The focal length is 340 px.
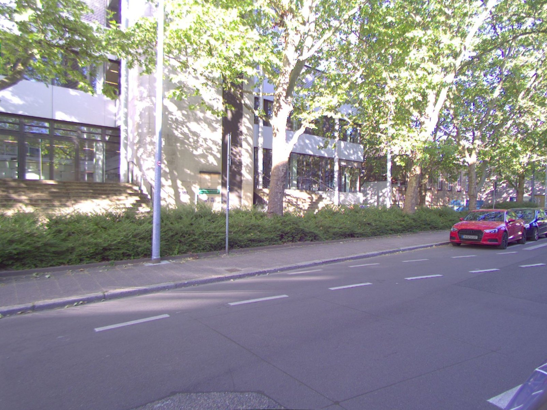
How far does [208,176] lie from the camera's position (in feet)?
59.1

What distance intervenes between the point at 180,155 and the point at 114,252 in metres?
9.97

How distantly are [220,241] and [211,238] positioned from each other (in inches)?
9.7

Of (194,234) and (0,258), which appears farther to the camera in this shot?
(194,234)

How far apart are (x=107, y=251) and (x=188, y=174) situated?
10.0m

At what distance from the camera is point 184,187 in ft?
56.4

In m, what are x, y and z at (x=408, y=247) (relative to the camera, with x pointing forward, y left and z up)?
(11.84, -4.71, -1.42)

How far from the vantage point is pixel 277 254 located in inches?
372

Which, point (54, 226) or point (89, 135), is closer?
point (54, 226)

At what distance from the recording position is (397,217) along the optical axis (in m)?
15.8

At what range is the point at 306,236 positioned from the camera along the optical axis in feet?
38.1

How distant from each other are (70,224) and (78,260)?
1.18 m

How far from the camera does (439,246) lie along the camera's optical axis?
12744 millimetres

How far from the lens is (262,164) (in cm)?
2150

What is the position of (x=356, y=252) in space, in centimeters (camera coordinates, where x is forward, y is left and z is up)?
(1022, -248, -137)

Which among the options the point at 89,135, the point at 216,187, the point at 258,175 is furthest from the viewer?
the point at 89,135

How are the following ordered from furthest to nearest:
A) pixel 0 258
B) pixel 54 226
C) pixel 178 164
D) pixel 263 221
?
pixel 178 164 > pixel 263 221 > pixel 54 226 > pixel 0 258

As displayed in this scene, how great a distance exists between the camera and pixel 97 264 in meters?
7.35

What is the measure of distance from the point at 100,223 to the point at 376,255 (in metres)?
7.76

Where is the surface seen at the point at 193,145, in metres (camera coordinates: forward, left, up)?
(17.48, 4.12, 2.97)

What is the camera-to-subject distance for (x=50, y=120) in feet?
58.2

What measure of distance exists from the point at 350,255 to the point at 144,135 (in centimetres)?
1175

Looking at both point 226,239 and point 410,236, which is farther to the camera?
point 410,236
